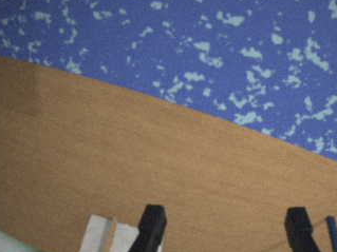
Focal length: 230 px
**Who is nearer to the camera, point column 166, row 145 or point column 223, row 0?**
Point column 223, row 0

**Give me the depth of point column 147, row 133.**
104.7 centimetres

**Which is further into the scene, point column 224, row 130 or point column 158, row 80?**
Point column 224, row 130

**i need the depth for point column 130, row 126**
103.9 centimetres

